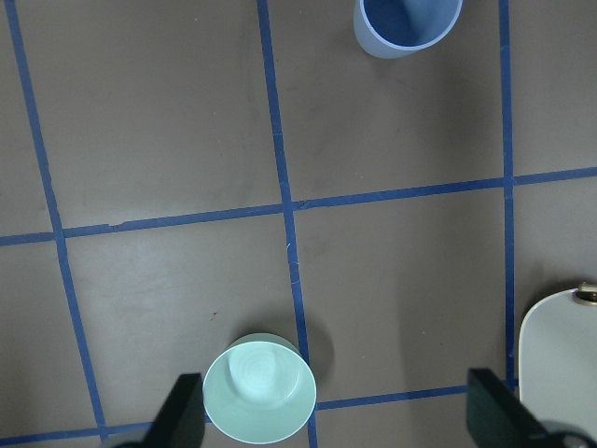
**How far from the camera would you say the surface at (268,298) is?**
0.479m.

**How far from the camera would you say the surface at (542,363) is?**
0.496m.

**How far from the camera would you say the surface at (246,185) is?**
0.454m.

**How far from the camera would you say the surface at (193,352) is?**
0.489m.

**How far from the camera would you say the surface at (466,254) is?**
0.474m.

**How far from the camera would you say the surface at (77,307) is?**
0.476m.

